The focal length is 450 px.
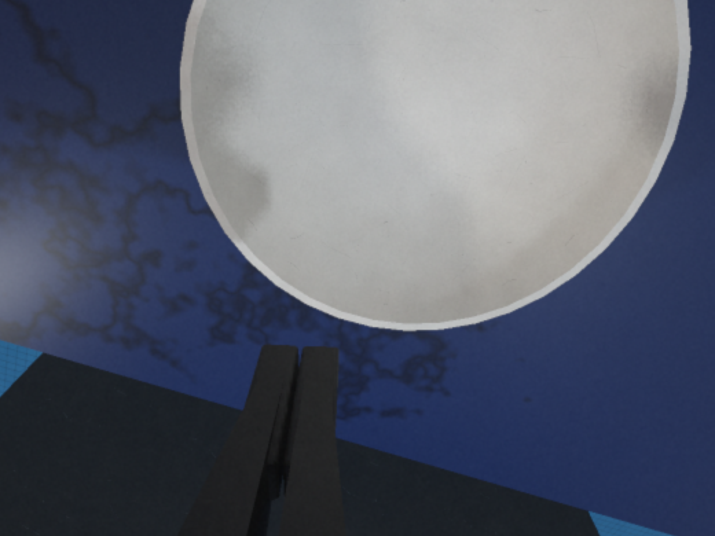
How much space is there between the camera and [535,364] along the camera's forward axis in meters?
0.231

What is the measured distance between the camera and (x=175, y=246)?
0.199 m

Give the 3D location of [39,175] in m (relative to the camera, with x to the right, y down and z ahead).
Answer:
(-0.131, -0.038, 0.182)

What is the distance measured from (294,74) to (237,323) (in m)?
0.119

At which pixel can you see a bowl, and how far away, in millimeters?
(432, 103), 166 millimeters

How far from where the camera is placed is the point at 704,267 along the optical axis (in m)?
0.205

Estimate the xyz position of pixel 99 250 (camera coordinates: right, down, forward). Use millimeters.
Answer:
(-115, -8, 199)

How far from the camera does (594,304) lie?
214 mm

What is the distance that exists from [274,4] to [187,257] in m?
0.112

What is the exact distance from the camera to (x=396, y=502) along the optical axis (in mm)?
641

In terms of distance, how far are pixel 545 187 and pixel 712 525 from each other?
27.7 cm

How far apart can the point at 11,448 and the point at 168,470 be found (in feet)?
0.547

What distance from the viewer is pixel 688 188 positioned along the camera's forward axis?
18.7 cm

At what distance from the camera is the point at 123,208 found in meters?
0.190

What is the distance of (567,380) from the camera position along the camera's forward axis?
0.775 ft
